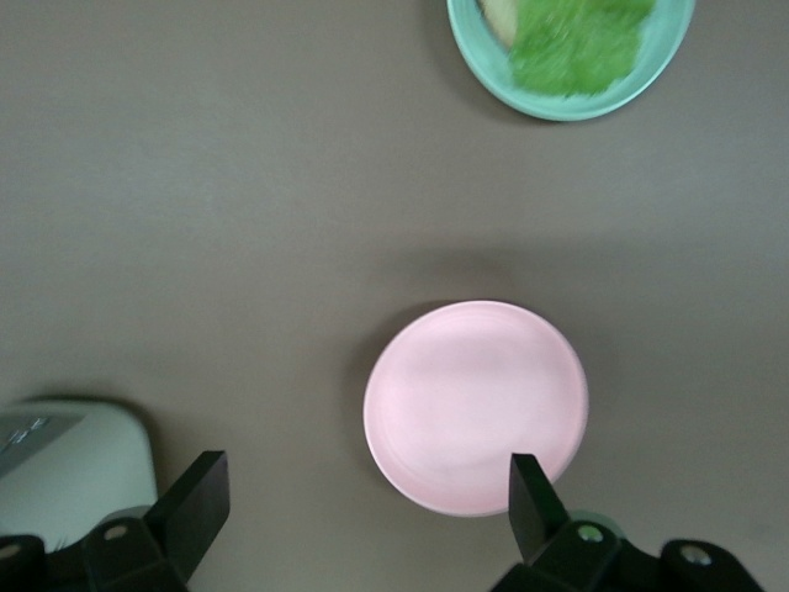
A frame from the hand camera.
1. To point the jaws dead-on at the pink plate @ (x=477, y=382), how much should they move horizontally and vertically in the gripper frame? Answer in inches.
To line the gripper up with the pink plate @ (x=477, y=382) in its own frame, it should move 3.3 inches to the right and 1.5 inches down.
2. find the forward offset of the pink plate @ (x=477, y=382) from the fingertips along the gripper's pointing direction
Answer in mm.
About 273 millimeters along the axis.
